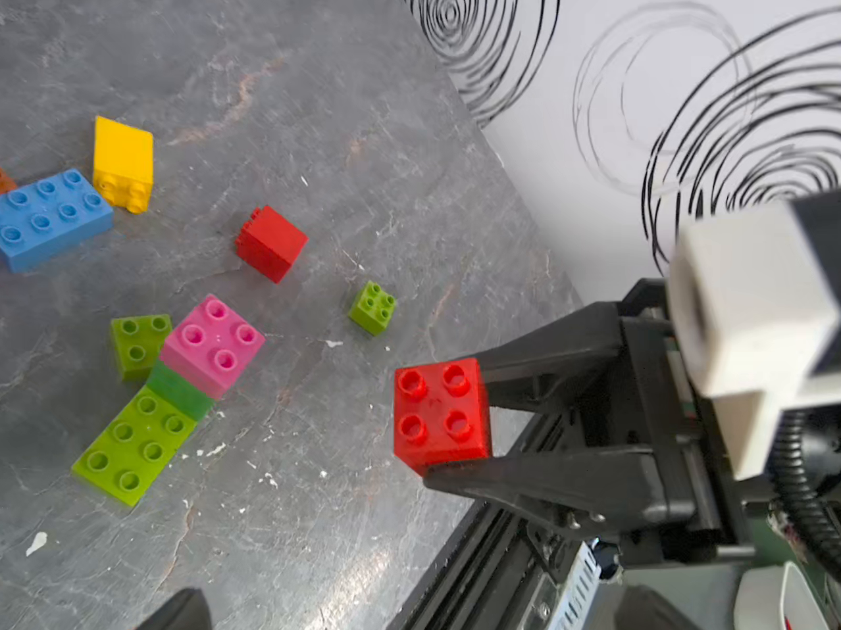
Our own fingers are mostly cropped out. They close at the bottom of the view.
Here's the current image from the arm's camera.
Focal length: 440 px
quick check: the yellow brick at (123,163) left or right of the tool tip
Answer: Left, no doubt.
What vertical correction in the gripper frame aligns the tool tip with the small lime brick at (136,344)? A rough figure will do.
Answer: Move the gripper 22mm down.
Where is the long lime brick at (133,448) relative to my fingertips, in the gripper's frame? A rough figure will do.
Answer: Move 137mm left, 44mm down and 117mm forward.
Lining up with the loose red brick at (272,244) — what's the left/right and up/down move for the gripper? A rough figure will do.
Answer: Correction is 105mm left and 15mm up.
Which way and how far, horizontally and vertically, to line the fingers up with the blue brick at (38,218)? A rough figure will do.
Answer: Shift it 216mm left and 44mm up.
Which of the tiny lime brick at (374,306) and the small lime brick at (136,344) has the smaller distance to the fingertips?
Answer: That would be the small lime brick.
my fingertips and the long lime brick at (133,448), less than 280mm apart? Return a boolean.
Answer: True
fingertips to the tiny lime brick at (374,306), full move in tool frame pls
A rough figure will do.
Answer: It's 33mm left, 42mm down and 308mm forward in the gripper's frame.
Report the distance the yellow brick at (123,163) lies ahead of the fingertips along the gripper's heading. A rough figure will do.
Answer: 249mm or so.
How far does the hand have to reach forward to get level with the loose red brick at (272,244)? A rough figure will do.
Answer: Something like 276mm.
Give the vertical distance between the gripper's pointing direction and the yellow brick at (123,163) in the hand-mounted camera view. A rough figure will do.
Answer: About 69mm up.
